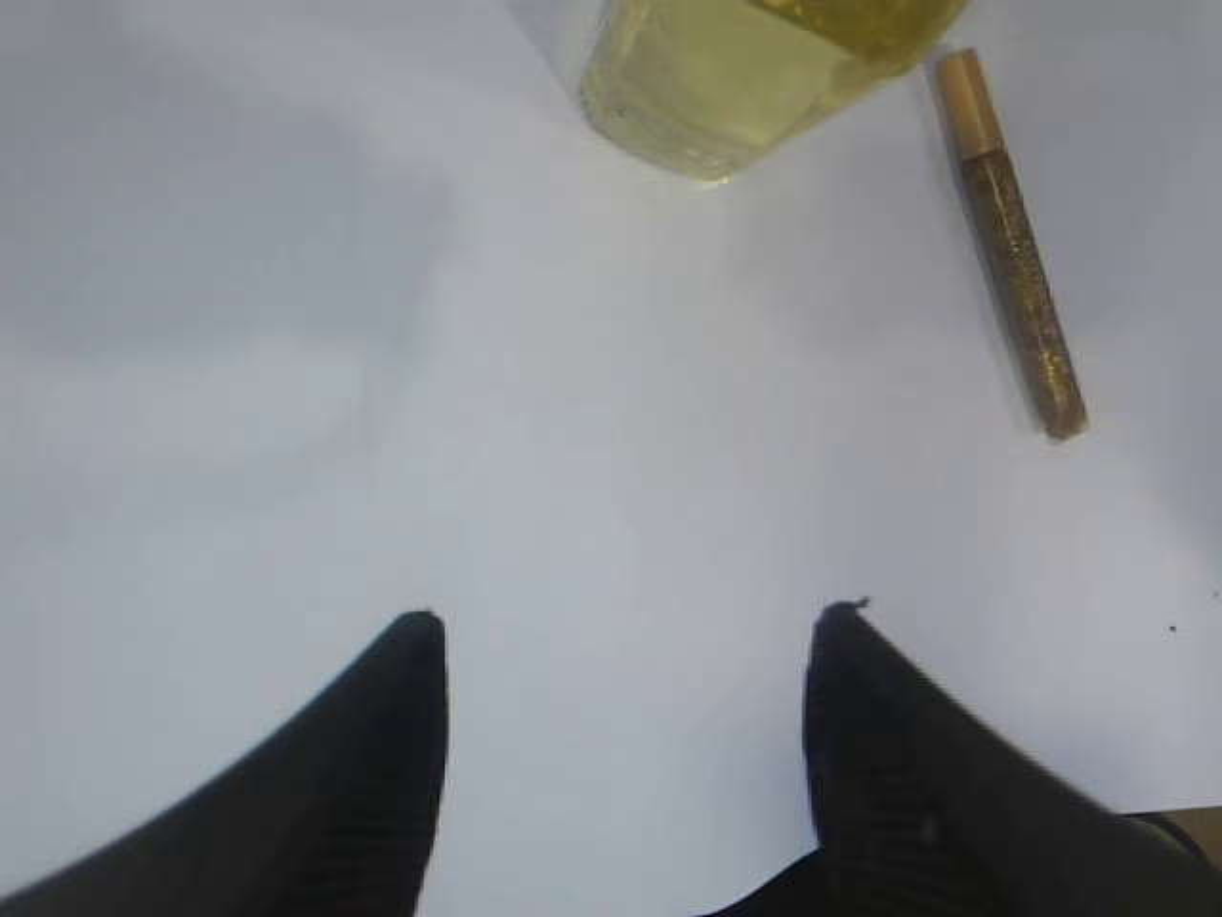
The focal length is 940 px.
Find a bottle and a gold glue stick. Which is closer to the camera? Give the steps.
Bottle: at (745, 65), depth ≈ 18.9 cm
Gold glue stick: at (1011, 237), depth ≈ 30.2 cm
Comparison: 18.9 < 30.2
Answer: bottle
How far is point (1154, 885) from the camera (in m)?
0.07
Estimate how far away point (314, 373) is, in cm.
27.5
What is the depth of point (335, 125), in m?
0.27
